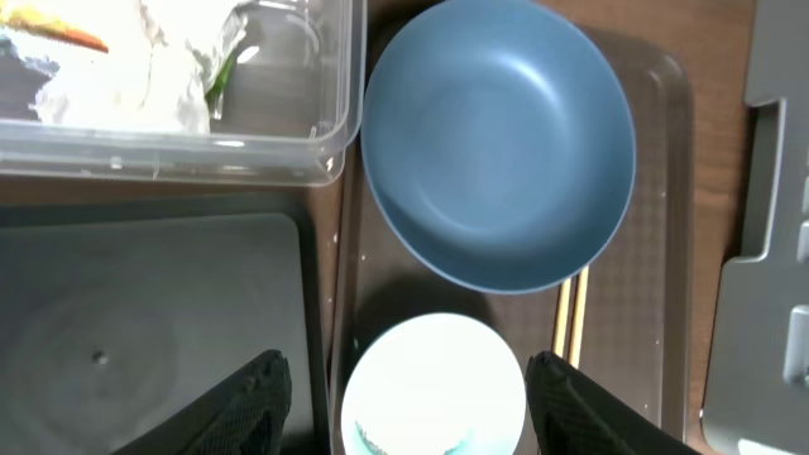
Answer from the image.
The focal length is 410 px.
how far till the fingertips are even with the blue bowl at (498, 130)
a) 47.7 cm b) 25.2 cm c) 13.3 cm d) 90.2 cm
b
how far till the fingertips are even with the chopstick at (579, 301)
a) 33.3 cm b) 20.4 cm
b
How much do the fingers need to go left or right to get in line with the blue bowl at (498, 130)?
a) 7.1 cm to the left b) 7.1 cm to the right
b
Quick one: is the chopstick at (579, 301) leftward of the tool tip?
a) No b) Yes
a
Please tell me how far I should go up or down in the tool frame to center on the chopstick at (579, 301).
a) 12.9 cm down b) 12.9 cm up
a
